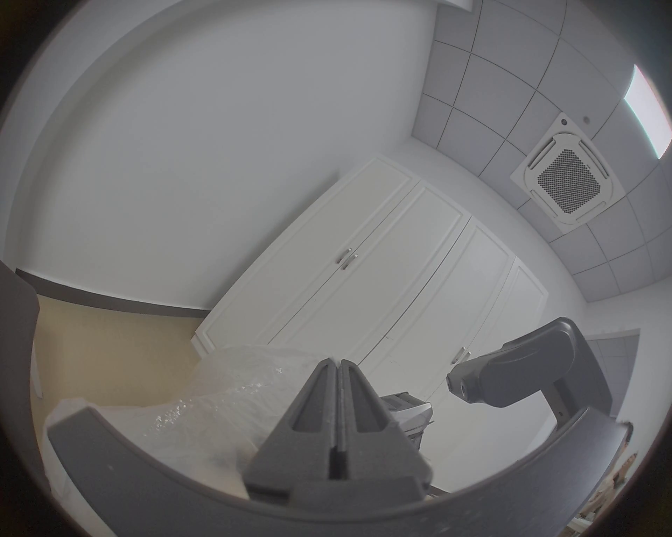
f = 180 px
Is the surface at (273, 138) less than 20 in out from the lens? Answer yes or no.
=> No.
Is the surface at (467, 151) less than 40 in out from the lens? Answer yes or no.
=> No.
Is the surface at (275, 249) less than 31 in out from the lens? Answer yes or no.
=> No.
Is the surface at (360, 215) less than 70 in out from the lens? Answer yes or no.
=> Yes.
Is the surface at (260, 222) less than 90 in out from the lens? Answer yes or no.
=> Yes.
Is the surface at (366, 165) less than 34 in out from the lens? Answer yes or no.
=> No.
